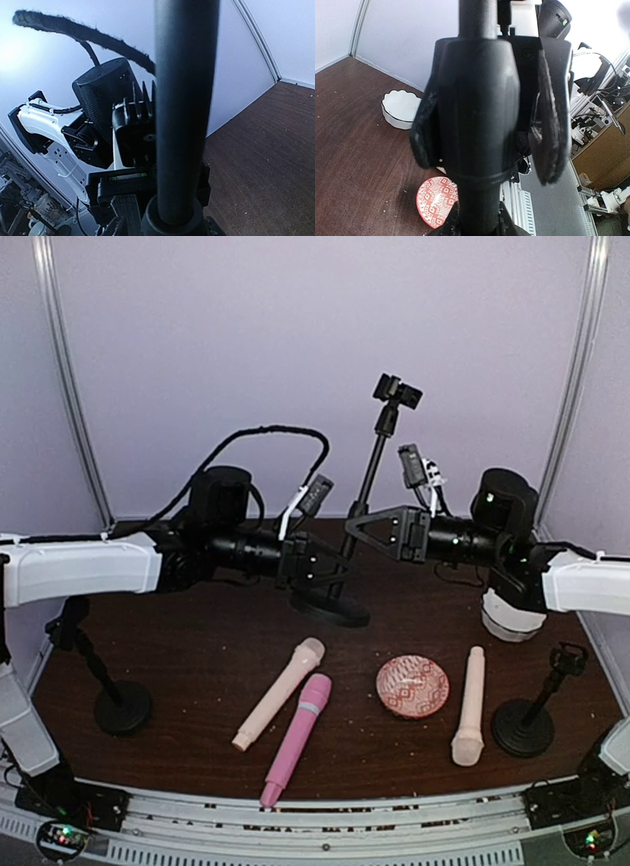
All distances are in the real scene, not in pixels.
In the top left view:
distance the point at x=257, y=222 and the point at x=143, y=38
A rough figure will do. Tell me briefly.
Roughly 62 centimetres.

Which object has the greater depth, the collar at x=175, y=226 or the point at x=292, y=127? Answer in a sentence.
The more distant is the point at x=292, y=127.

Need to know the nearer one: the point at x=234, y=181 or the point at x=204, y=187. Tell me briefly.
The point at x=204, y=187, by the look of it.

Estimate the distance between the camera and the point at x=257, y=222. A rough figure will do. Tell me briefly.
Depth: 35 centimetres.

